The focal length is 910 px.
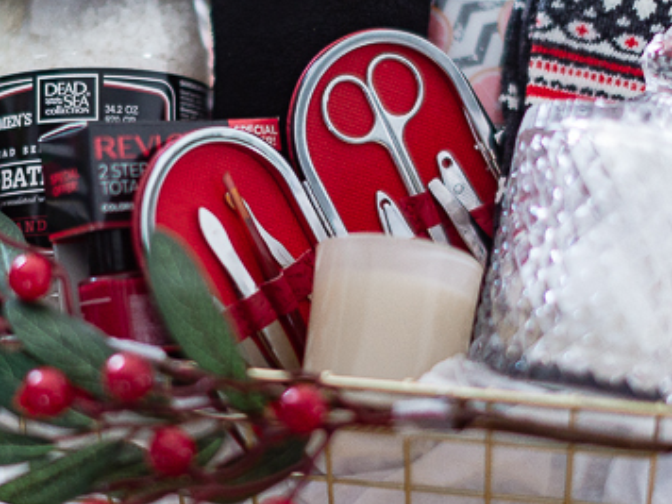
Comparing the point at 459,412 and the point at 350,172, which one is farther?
the point at 350,172

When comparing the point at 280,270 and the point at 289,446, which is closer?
the point at 289,446

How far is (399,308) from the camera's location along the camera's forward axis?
1.33 ft

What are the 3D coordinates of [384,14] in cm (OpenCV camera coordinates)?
(3, -15, 56)

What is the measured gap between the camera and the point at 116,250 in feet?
1.50

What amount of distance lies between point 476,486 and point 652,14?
0.30 meters

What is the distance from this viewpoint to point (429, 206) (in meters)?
0.52

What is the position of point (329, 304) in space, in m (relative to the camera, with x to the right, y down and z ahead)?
(0.00, 0.02, 0.42)

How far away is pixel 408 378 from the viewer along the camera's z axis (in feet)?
1.34

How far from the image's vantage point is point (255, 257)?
48 cm

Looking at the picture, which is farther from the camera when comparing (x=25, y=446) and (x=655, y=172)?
(x=655, y=172)

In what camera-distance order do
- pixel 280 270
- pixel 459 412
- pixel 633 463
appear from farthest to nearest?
pixel 280 270, pixel 633 463, pixel 459 412

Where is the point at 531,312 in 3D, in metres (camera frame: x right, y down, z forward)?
(0.09, 0.03, 0.41)

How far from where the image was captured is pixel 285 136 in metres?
0.52

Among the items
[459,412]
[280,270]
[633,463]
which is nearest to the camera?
[459,412]

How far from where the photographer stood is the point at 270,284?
45cm

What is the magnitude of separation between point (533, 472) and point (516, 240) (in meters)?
0.12

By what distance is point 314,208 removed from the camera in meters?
0.49

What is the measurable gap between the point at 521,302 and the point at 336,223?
0.40 feet

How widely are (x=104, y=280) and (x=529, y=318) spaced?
0.66 feet

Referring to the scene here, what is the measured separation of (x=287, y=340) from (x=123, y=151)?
0.13m

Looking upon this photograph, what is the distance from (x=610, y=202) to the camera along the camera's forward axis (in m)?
0.39
